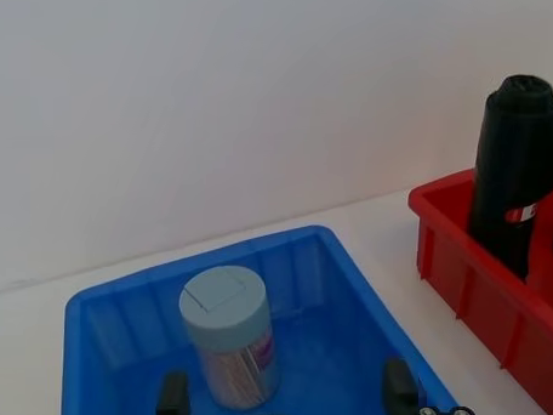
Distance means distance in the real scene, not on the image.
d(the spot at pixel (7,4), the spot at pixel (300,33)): 7.8 inches
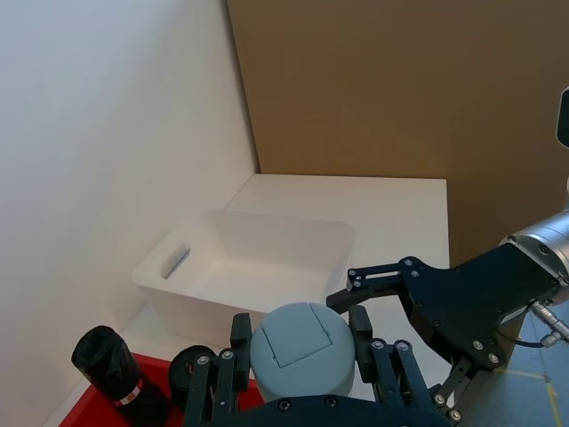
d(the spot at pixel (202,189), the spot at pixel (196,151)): 3.3 inches
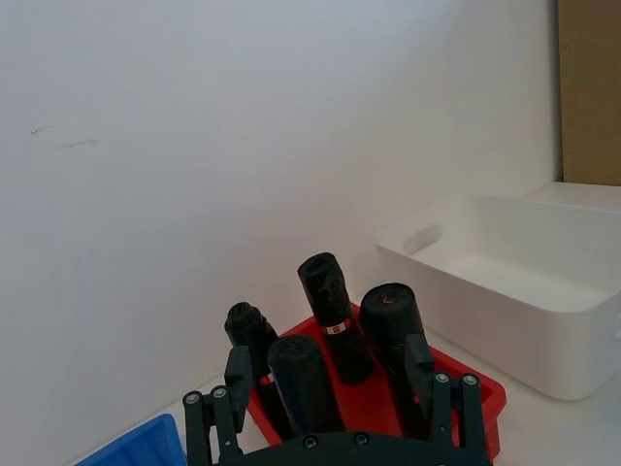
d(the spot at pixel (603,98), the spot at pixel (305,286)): 27.6 inches
